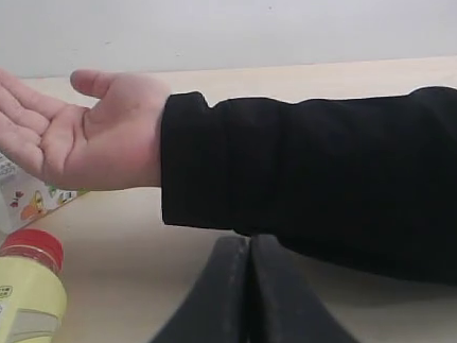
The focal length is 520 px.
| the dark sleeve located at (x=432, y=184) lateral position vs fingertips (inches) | right 4 |
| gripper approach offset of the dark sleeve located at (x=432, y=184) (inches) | 6 |
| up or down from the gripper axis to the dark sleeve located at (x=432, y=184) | down |
